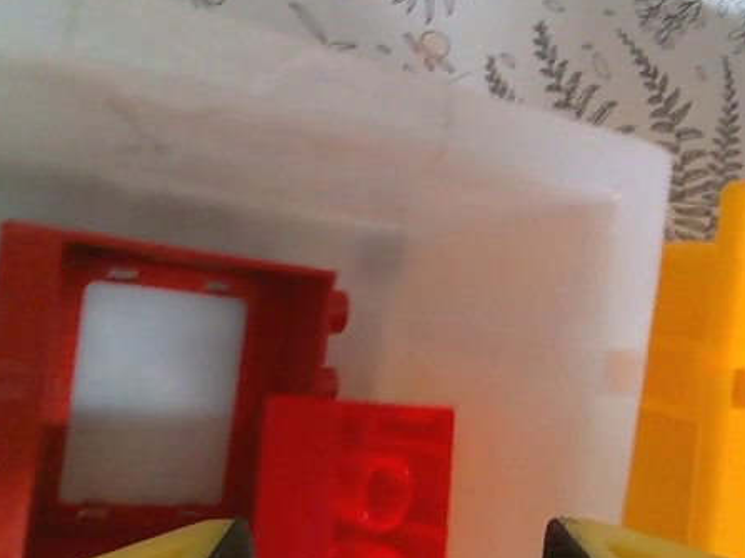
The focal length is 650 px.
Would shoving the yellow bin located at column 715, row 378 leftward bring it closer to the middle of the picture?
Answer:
yes
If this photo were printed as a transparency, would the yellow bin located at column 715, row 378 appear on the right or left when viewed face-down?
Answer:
left
